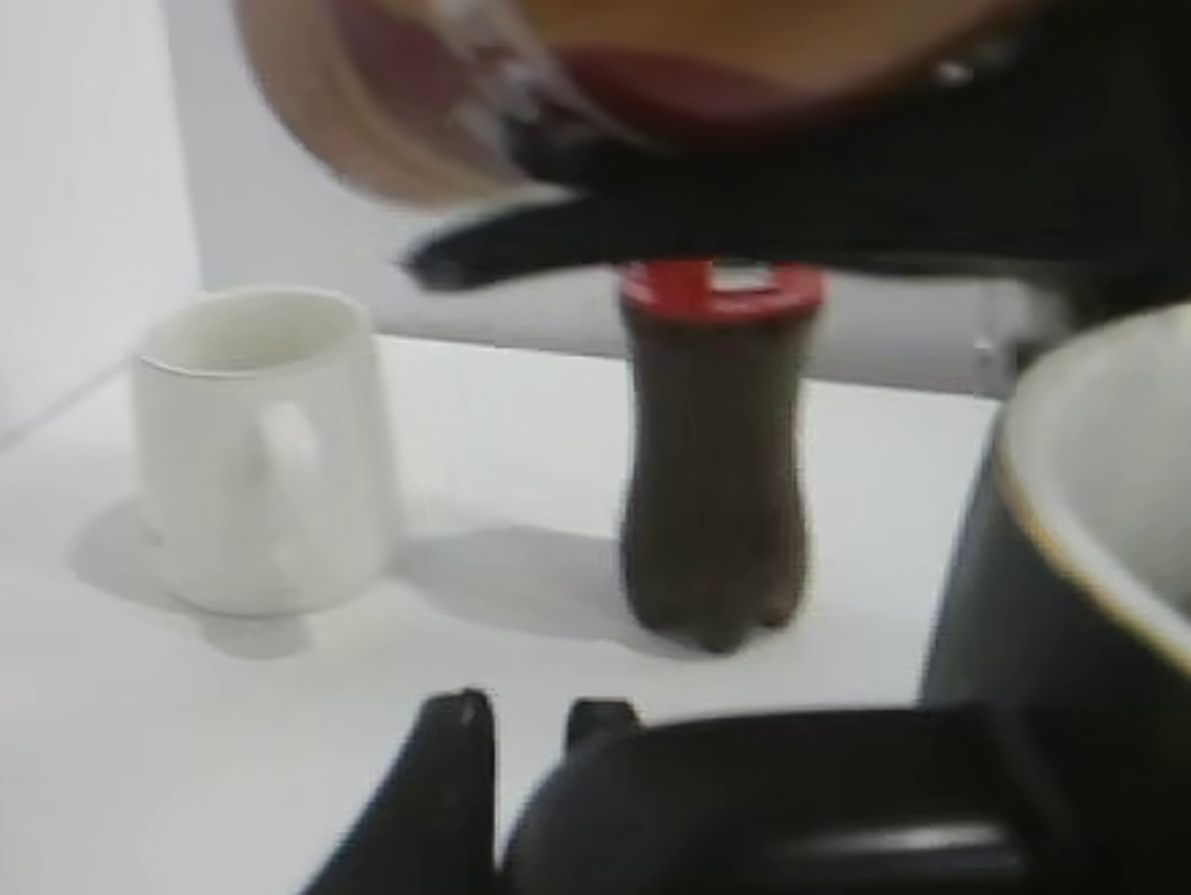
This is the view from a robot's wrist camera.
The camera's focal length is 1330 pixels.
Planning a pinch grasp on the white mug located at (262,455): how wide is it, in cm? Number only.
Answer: 8.4
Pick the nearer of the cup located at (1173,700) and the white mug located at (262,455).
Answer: cup
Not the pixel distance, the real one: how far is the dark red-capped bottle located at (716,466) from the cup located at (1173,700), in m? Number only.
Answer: 0.344
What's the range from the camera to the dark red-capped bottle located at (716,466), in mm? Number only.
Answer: 407
